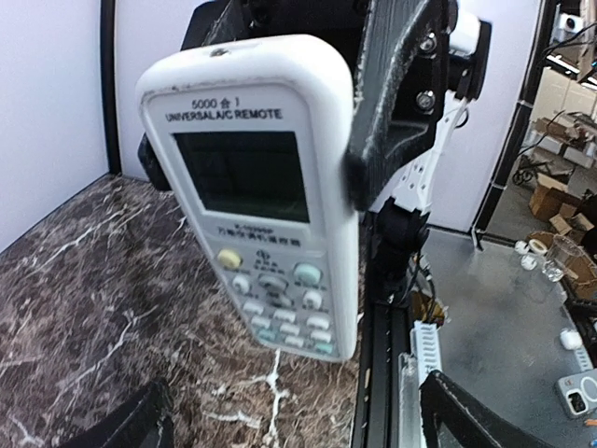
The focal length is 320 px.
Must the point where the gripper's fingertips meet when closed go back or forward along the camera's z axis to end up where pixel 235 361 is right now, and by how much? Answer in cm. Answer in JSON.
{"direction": "forward", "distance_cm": 30.2}

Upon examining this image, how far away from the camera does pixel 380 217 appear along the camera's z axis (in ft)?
1.657

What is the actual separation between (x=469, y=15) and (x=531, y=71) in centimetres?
33.8

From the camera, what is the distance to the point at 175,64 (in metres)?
0.057

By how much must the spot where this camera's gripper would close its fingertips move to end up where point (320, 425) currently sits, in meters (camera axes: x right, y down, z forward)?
(0.033, 0.184, 0.238)

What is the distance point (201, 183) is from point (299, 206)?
2.5 cm

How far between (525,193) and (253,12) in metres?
4.320

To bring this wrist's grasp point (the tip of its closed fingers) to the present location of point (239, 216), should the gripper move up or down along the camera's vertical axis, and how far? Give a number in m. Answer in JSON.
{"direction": "up", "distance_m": 0.056}

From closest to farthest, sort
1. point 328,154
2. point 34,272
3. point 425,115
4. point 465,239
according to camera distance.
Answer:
point 328,154 → point 425,115 → point 34,272 → point 465,239

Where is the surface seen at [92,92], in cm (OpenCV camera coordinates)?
(-52.4, -35.1, 68.6)

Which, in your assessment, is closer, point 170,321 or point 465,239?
point 170,321

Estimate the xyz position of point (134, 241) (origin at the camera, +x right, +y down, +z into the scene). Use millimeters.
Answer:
(-302, 31, 571)

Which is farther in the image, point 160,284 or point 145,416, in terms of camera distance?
point 160,284

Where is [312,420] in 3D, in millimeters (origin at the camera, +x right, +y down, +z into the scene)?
(27, 234, 335)

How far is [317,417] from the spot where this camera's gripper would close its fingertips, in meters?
0.306

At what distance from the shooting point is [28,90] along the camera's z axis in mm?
480

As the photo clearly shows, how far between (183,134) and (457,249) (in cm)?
74.2

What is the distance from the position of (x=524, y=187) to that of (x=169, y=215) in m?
4.386

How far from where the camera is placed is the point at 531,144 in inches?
22.55

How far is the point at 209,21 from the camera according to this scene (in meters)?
0.094

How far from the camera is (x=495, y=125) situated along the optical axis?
0.588 metres

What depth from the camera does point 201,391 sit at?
350 millimetres

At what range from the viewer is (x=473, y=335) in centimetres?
46.4

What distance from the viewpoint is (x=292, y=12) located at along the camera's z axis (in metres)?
0.103

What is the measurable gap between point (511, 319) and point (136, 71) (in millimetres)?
1040

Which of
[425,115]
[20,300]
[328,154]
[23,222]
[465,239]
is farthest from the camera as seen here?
[465,239]

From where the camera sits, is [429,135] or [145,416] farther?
[429,135]
